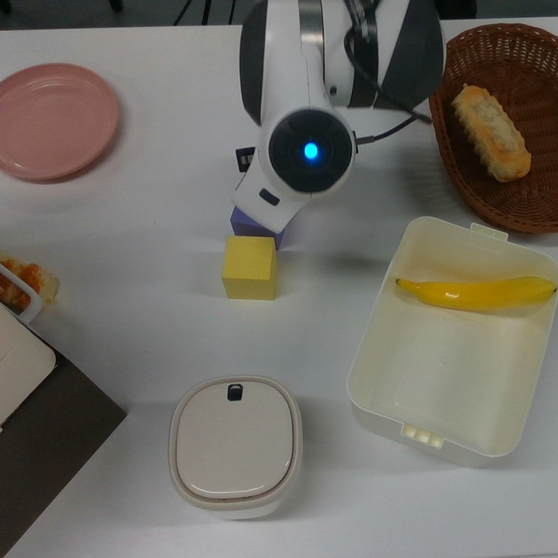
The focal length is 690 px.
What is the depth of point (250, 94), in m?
0.60
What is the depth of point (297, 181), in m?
0.58
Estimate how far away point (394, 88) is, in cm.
60.8
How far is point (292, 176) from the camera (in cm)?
57.3
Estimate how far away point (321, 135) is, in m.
0.56
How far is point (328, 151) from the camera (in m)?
0.57
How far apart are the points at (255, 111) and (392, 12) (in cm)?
14.6
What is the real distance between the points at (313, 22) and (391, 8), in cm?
7.0
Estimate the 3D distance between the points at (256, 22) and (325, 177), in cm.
14.4
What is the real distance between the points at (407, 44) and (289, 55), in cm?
10.1
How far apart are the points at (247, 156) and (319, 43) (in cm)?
24.9
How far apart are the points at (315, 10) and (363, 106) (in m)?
0.10
